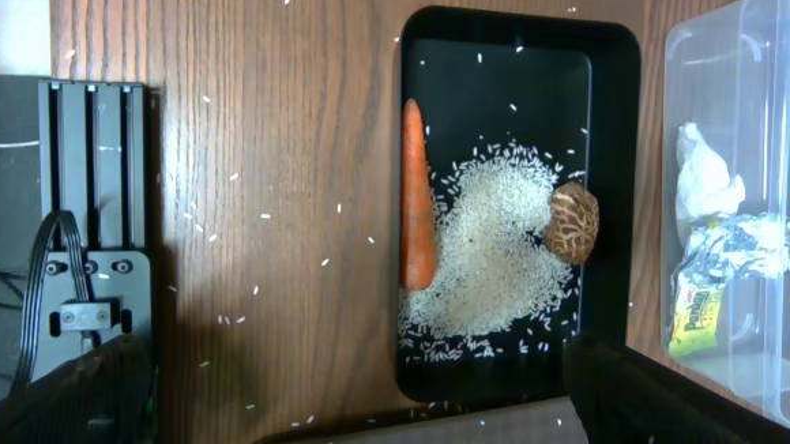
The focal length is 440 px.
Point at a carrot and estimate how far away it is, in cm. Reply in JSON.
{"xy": [418, 237], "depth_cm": 30.9}
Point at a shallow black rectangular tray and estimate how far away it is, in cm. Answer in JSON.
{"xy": [567, 78], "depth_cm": 35.1}
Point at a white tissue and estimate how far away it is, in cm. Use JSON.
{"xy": [710, 194], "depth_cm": 36.3}
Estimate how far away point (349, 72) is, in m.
0.32
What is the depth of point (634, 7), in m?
0.36
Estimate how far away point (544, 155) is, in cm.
35.1
